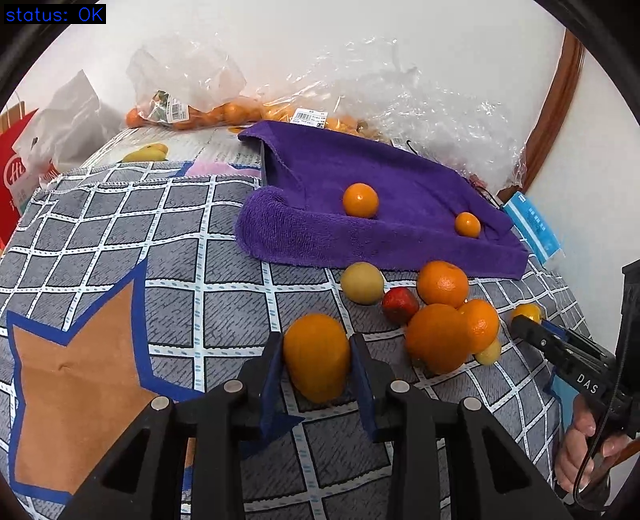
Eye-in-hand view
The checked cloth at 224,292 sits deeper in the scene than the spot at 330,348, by 1.2 inches.
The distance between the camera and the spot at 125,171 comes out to 7.0 inches.
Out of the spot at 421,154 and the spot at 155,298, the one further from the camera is the spot at 421,154.
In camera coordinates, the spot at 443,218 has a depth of 10.7 inches.
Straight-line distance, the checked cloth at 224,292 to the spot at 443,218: 10.5 inches.
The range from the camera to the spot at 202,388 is 3.8 inches.
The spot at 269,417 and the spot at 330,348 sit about 1.6 inches from each other.
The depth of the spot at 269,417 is 2.8 inches.
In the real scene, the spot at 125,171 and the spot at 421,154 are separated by 17.4 inches, point to point.
